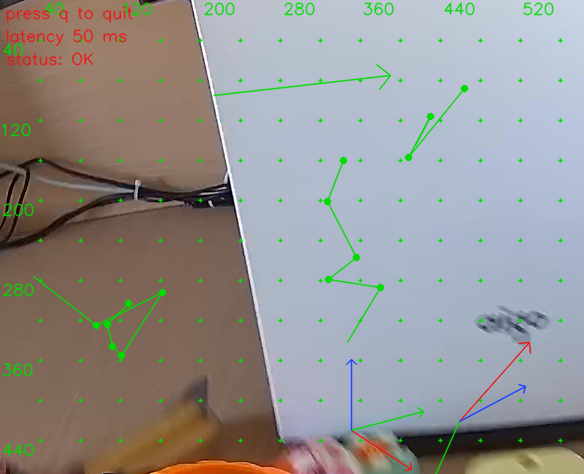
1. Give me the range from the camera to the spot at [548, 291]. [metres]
Approximately 0.212 metres.
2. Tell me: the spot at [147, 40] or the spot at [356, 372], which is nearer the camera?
The spot at [356, 372].
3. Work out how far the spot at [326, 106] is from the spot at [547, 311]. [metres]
Approximately 0.121 metres.
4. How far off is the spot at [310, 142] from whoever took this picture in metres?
Approximately 0.197 metres.
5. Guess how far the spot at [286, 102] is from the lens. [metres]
Approximately 0.192 metres.
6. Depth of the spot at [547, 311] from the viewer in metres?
Approximately 0.216 metres.
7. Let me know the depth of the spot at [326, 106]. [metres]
Approximately 0.192 metres.
